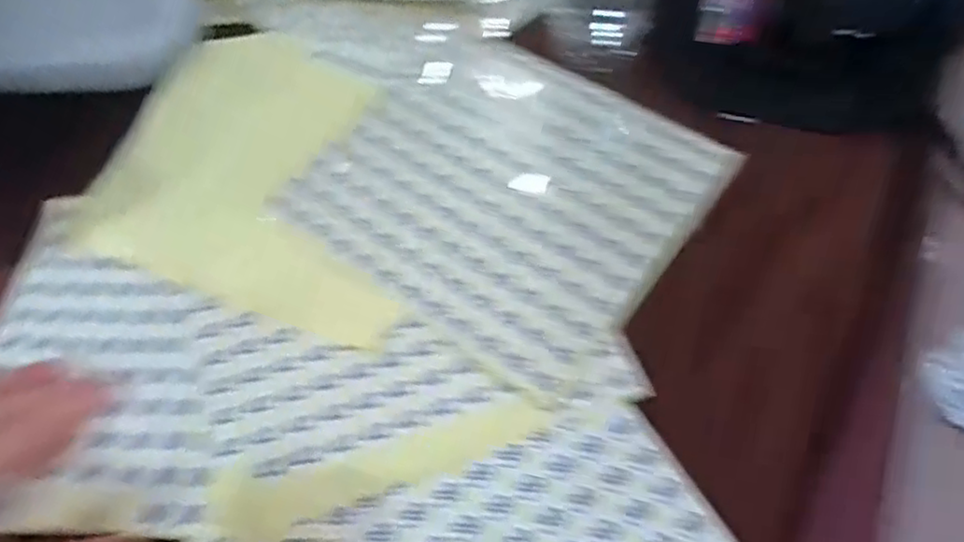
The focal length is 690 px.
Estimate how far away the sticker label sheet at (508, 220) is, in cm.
32.8
